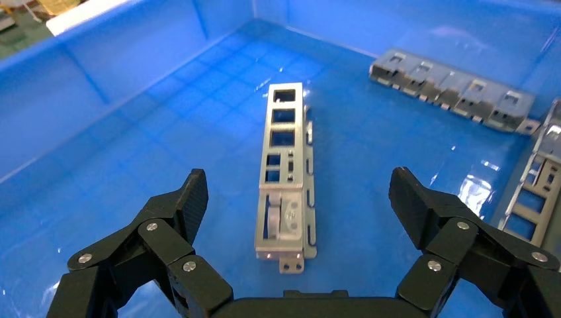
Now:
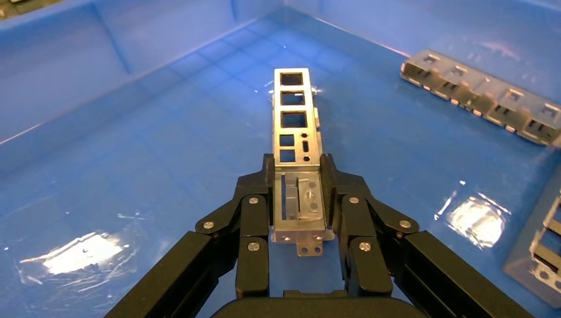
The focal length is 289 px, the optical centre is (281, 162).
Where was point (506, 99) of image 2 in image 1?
[470, 90]
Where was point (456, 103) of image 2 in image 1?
[424, 98]
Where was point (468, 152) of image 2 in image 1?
[439, 146]
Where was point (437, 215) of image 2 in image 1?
hidden
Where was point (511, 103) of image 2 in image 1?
[475, 94]
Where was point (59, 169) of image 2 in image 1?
[48, 207]
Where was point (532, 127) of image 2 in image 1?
[497, 115]
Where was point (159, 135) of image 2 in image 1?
[143, 162]
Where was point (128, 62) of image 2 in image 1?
[106, 93]
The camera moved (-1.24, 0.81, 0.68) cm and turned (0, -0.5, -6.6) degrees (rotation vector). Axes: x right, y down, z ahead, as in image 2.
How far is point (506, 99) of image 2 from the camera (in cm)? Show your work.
Same point in image 1: (470, 90)
Lens distortion: small
With the camera's turn undone = (470, 90) rotated by (0, 0.5, 6.6) degrees = (481, 112)
Disparity in x = 481 - 506 = -25 px
Pixels from centre = 481 - 281 = 200 px
Depth = (focal length * move right - pixels from centre * move ahead) / disparity = (289 * (-1.24) - 200 * 0.68) / (-25) = (-358.36 - 136) / (-25) = -494.36 / (-25) = 19.8 cm
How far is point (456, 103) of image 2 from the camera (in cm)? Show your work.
Same point in image 1: (424, 98)
Lens distortion: small
With the camera's turn undone = (424, 98) rotated by (0, 0.5, 6.6) degrees = (434, 115)
Disparity in x = 434 - 456 = -22 px
Pixels from centre = 434 - 281 = 153 px
Depth = (focal length * move right - pixels from centre * move ahead) / disparity = (289 * (-1.24) - 153 * 0.68) / (-22) = (-358.36 - 104.04) / (-22) = -462.4 / (-22) = 21.0 cm
